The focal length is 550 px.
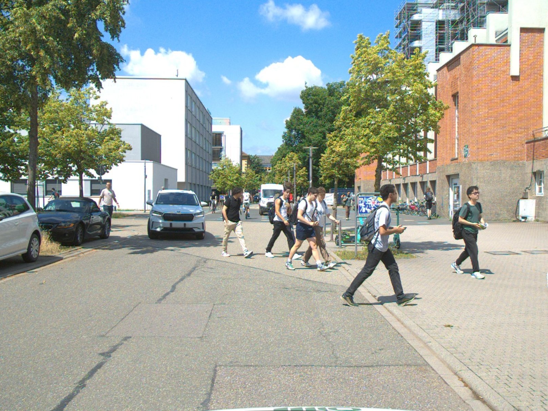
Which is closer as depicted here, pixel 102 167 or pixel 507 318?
pixel 507 318

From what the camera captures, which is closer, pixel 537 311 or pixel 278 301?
pixel 537 311

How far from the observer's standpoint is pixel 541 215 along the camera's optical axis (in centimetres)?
2734

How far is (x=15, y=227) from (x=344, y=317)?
7.08m

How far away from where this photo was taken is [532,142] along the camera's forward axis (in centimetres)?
2831

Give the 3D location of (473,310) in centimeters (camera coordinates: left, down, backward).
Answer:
(-281, 141, -772)

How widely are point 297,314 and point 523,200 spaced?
25.2 meters

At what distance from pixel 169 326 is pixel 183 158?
6671 cm

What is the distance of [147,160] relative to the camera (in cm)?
5812

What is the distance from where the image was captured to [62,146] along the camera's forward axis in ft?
103

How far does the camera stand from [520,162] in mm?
29101

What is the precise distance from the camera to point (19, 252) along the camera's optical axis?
11252 mm

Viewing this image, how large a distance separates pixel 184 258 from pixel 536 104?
75.8 feet

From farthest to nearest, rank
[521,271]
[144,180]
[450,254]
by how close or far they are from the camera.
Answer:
1. [144,180]
2. [450,254]
3. [521,271]

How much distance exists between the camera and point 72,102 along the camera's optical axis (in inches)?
1266

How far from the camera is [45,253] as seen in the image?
1366 cm

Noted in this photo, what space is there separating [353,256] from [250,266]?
3.42m

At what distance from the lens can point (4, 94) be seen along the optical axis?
13.0 metres

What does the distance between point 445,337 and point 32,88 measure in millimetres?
11138

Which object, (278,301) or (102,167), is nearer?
(278,301)

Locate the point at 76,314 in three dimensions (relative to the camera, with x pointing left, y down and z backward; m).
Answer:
(2.58, 1.35, -7.29)

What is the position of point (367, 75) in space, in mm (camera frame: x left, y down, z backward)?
(-2339, -3104, -13734)

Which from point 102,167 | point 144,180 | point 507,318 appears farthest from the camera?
point 144,180
